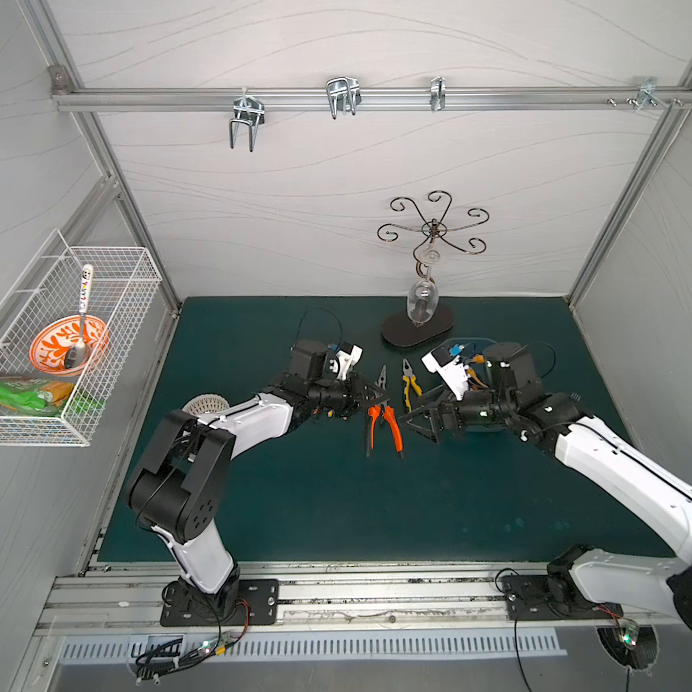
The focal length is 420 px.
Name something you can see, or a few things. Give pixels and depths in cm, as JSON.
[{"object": "aluminium base rail", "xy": [312, 598], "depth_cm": 76.3}, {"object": "clear wine glass", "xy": [423, 299], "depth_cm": 98.0}, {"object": "green plastic package", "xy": [55, 397], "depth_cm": 56.9}, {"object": "black metal glass stand", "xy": [399, 332], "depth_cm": 115.2}, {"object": "white wire basket", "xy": [49, 360], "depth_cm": 67.7}, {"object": "orange patterned plate", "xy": [48, 347], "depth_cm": 68.4}]
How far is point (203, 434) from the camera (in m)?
0.523
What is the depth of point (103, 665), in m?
0.694
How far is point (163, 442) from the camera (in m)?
0.499
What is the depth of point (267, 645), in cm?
71.3
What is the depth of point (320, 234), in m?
1.110
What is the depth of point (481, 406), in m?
0.666
